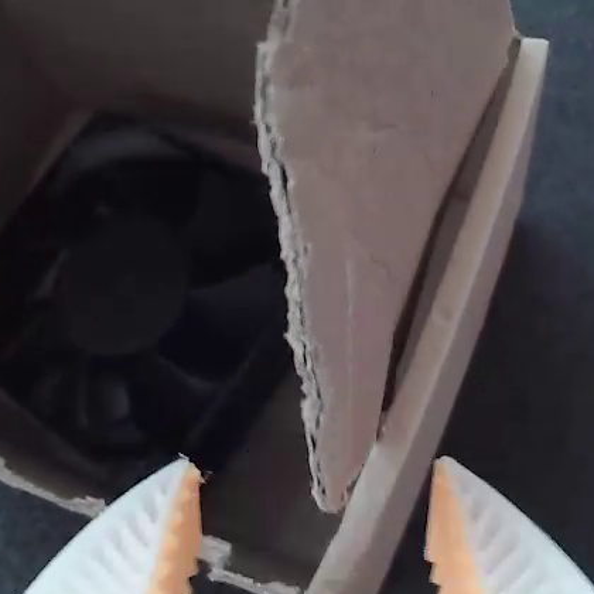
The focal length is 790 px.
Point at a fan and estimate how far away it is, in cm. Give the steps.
Pixel: (144, 350)
Endpoints: (63, 434), (233, 168)
Apparent span = √((233 - 63)² + (434 - 168)²) = 316 px
Physical span ≈ 10.0 cm
Distance = focal length · physical span / apparent span = 790 · 10.0 / 316 = 25.0 cm
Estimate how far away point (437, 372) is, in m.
0.136
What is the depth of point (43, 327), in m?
0.239
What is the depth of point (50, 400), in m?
0.232
